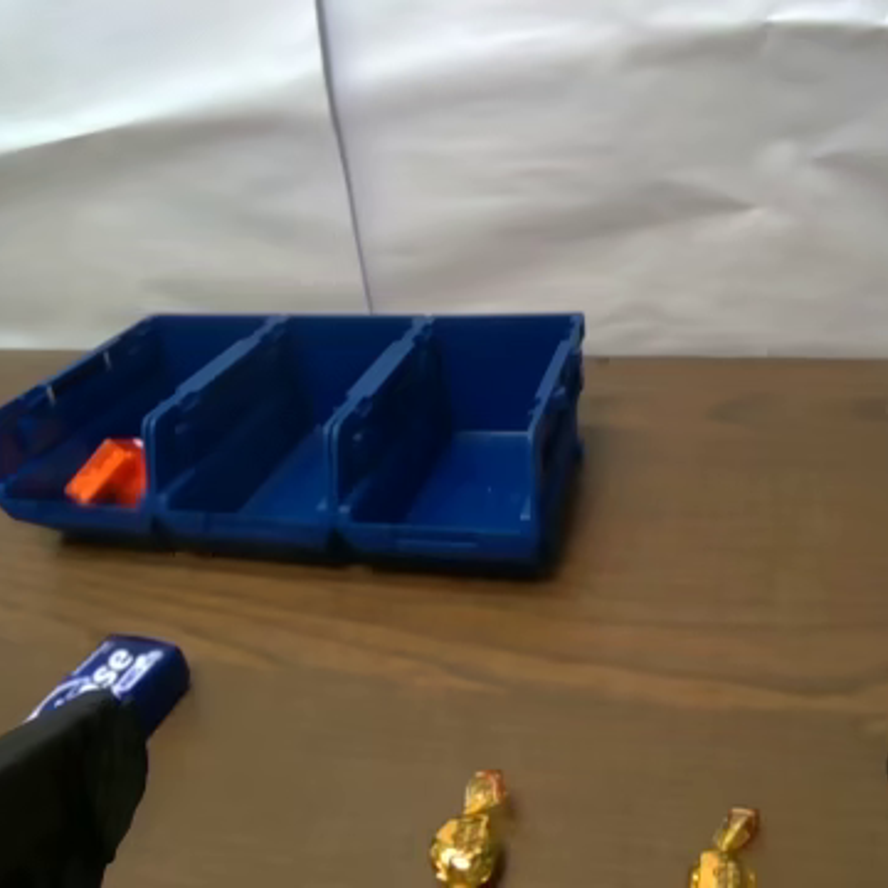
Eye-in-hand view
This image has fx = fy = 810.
Q: Do I correct left or right to get aligned with the gold-wrapped candy at <467, 847>? Answer in a sentence.
A: With respect to the fingers, the gold-wrapped candy at <467, 847> is located on the left.
Q: tcp to the gold-wrapped candy at <467, 847> along the approach axis, how far
Answer in a sentence.
A: Depth-wise, along the approach, the gold-wrapped candy at <467, 847> lies in front of the fingers by 9.4 centimetres.
